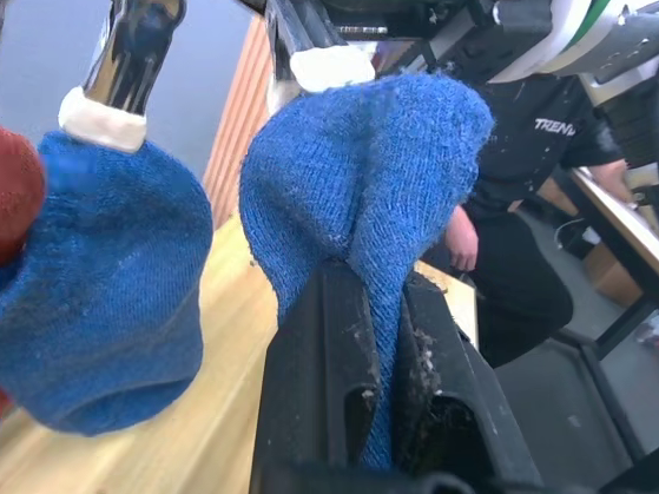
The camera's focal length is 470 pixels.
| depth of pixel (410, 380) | 68 millimeters |
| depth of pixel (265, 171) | 100 millimeters |
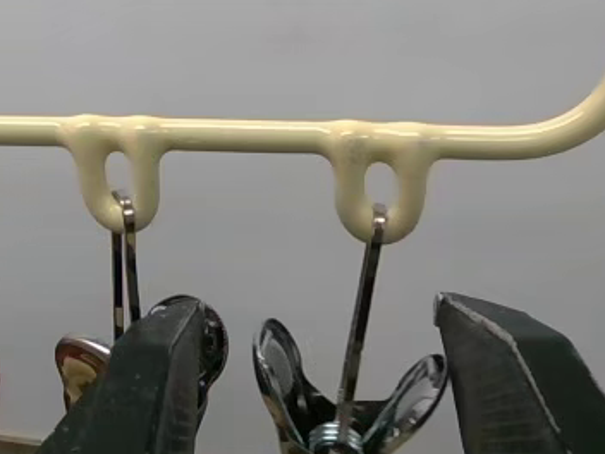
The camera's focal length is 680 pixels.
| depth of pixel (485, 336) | 90 millimeters |
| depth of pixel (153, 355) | 79 millimeters |
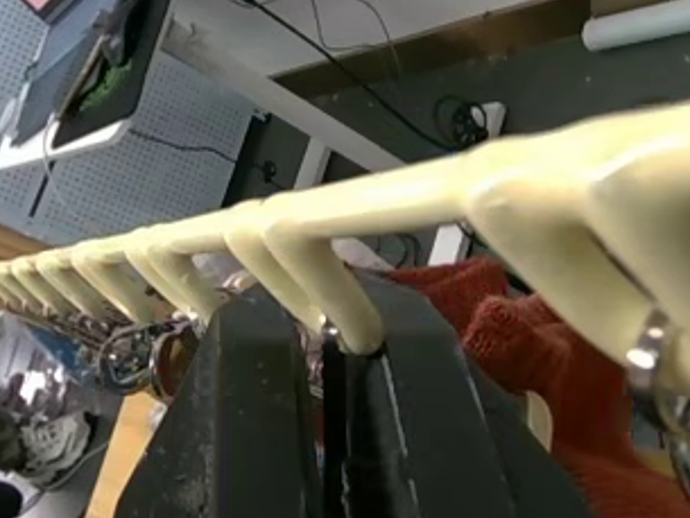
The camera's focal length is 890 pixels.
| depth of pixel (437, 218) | 69 millimeters |
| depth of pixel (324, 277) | 77 millimeters |
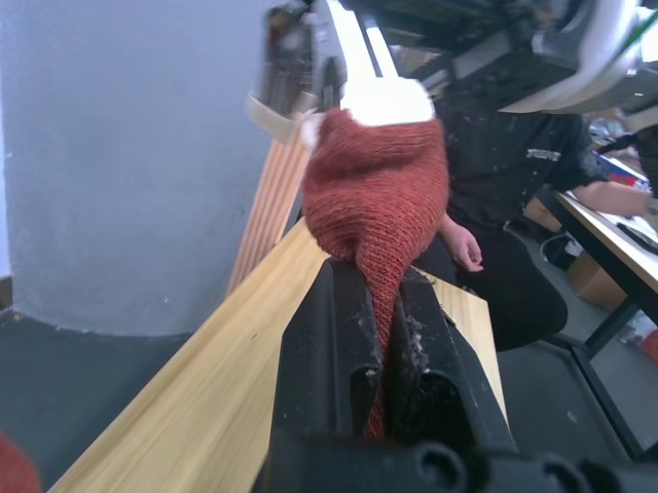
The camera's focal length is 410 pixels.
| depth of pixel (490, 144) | 928 millimeters |
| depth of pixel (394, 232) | 76 millimeters |
